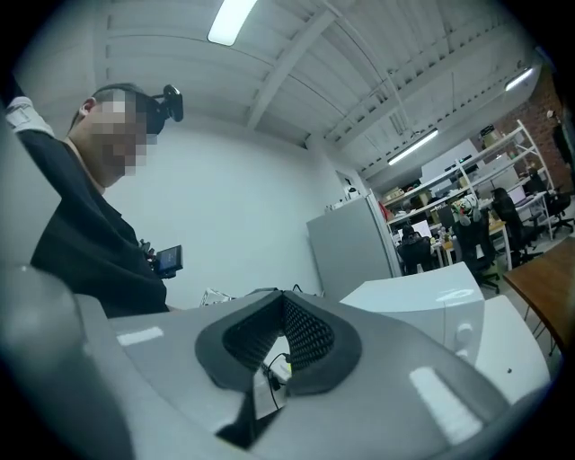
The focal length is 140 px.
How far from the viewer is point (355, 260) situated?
0.798 m

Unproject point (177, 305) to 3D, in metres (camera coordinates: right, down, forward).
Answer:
(-0.571, 0.403, 0.540)

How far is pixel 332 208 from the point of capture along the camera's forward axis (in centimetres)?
107.9

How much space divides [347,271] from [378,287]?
1.250ft

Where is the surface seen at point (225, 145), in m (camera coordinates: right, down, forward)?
(-0.552, -0.732, 1.046)

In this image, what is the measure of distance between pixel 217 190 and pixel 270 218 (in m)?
0.441

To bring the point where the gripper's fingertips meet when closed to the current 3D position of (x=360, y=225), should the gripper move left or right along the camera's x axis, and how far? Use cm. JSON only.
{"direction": "right", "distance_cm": 45.7}

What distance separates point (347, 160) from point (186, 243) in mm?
2356

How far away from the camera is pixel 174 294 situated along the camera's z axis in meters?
0.554

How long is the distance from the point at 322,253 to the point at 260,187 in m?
0.728

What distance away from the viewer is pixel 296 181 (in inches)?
54.65

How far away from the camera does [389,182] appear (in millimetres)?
2876

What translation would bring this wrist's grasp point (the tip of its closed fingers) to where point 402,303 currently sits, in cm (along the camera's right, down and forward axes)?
(30.0, 13.8, 15.6)

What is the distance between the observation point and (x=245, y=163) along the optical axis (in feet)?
3.618

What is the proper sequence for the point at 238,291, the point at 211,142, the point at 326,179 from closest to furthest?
the point at 238,291 → the point at 211,142 → the point at 326,179

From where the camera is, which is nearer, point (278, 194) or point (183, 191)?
point (183, 191)

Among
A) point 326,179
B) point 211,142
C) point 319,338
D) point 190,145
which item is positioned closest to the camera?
point 319,338

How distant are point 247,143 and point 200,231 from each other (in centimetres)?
98.9

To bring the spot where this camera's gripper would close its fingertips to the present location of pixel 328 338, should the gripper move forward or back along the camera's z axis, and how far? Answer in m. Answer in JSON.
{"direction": "back", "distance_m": 0.045}

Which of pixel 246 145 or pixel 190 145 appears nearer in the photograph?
pixel 190 145

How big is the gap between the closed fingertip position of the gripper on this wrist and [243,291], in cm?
77.4

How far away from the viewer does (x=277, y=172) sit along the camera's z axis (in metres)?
1.283

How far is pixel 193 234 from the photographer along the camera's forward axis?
0.714 meters

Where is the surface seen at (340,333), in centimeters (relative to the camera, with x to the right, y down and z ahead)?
(2.9, 5.7, 6.0)

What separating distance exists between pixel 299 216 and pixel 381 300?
3.205 ft

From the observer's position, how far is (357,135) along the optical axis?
5.514ft
